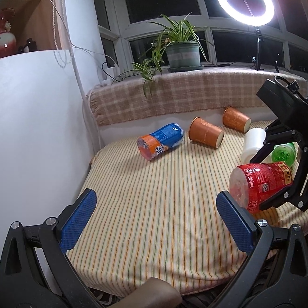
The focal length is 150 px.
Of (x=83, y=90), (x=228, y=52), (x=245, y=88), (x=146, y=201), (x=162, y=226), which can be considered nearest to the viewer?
(x=162, y=226)

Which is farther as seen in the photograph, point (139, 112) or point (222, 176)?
point (139, 112)

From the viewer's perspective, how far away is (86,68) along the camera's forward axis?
1.479 feet

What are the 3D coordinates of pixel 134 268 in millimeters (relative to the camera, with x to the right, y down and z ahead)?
(-29, 170, 167)

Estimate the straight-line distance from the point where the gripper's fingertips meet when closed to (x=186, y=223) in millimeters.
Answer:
135

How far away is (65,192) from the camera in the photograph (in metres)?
0.336

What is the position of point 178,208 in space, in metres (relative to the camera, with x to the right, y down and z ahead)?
(0.044, 0.099, 0.250)

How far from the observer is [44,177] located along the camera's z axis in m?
0.271

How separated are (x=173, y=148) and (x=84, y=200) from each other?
1.128 ft

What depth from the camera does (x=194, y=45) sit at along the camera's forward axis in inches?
16.10

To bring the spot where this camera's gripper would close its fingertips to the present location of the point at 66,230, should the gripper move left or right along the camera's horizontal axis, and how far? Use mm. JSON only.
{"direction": "left", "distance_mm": 49}

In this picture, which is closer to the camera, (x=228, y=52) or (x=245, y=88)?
(x=245, y=88)

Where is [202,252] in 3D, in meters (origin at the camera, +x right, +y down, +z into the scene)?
(0.071, 0.146, 0.173)

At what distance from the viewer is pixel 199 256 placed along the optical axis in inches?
6.64

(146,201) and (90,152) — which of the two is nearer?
(146,201)

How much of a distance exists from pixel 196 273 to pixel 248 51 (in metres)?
1.473

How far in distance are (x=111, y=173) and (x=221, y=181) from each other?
0.271 metres

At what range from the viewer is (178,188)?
0.289 m

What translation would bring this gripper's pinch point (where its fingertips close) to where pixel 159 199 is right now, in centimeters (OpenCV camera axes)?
(0.9, 5.5, 14.4)

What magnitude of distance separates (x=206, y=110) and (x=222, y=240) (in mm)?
400

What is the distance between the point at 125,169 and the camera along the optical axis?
37.6cm

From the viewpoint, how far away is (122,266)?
17.1cm

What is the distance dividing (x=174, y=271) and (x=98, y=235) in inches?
5.85

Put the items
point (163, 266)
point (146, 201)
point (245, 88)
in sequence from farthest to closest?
point (245, 88) > point (146, 201) > point (163, 266)

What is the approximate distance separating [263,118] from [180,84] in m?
0.358

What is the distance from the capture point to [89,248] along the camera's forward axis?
202 millimetres

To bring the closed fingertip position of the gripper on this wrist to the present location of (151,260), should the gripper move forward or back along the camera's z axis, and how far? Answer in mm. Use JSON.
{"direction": "forward", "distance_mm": 43}
